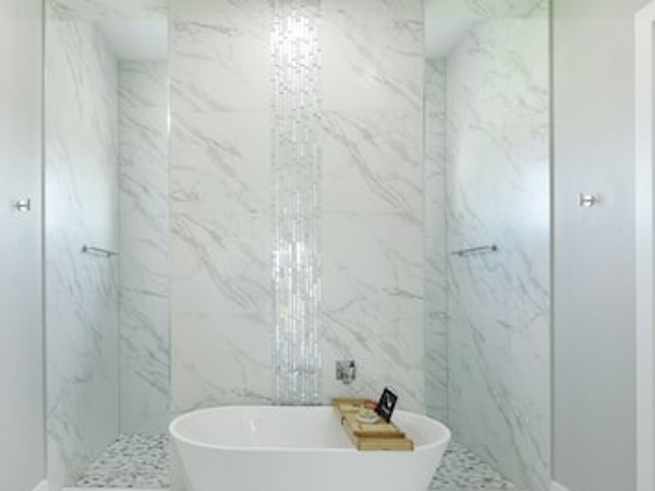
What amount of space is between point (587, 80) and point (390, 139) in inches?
39.4

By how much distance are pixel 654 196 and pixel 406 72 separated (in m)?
1.48

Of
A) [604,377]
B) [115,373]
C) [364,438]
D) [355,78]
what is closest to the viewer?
[364,438]

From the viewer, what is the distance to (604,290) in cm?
297

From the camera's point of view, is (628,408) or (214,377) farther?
(214,377)

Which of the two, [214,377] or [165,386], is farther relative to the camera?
[165,386]

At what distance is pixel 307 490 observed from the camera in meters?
2.29

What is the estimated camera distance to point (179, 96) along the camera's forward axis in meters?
3.35

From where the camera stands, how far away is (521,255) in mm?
3705

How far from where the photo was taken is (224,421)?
298 centimetres

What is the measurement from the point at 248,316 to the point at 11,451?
1420mm

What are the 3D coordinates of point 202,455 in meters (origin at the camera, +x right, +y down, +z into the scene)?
(-0.52, 0.87, 2.30)

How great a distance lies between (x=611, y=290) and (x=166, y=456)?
3.00 m

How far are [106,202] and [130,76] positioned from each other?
1190 millimetres

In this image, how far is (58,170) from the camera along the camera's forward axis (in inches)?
131

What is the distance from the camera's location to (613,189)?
9.58 feet

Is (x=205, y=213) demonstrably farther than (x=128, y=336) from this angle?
No

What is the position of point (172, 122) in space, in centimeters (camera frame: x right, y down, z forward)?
(-91, -71, 334)

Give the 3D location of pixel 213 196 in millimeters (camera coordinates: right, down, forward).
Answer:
(-674, -279, 3334)

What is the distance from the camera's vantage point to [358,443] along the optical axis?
2.37 meters

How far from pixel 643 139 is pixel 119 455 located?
367 cm

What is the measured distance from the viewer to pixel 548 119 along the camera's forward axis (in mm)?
3507

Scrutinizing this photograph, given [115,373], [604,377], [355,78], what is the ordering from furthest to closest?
[115,373] → [355,78] → [604,377]
